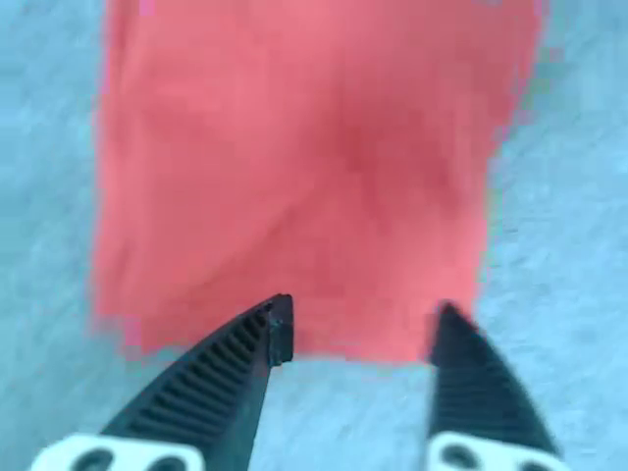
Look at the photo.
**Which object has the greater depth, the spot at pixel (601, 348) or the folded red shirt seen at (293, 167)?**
the spot at pixel (601, 348)

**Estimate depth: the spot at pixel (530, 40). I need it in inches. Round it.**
7 in

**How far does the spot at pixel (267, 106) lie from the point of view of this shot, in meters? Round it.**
0.18 m

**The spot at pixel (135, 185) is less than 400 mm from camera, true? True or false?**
true

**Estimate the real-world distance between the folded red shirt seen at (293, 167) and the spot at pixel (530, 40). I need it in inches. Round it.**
5 in

